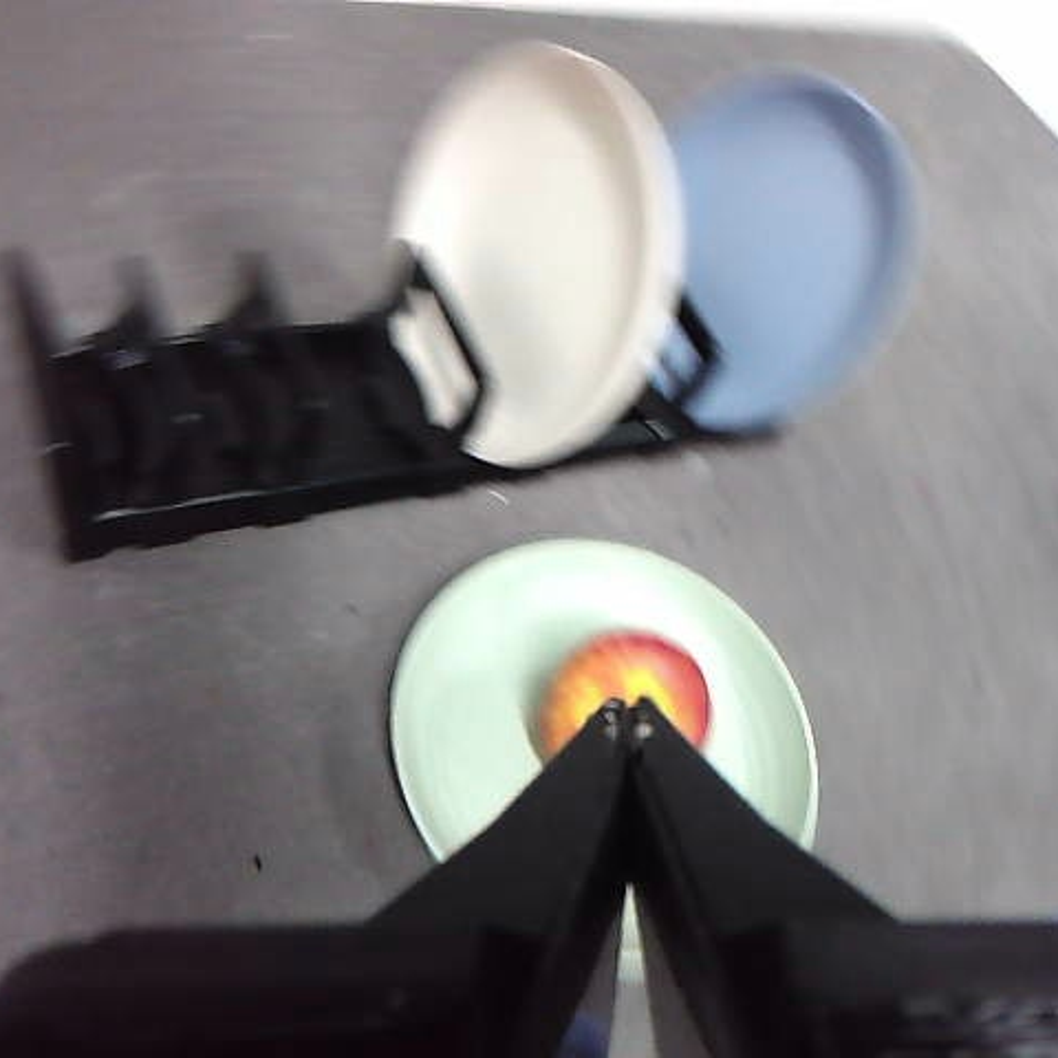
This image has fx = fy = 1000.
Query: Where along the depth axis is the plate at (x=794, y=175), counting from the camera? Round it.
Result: 58 cm.
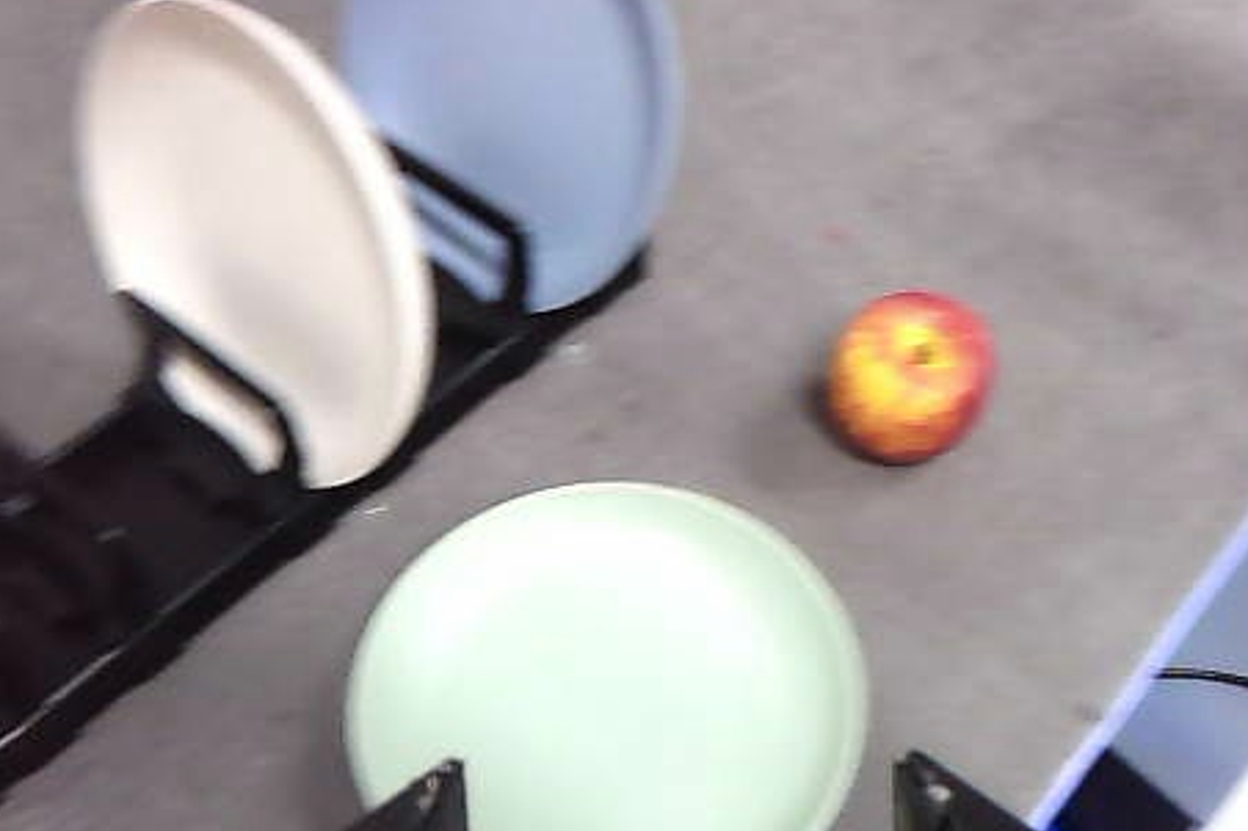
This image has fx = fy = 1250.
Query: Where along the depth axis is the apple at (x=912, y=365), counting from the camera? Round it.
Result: 56 cm.
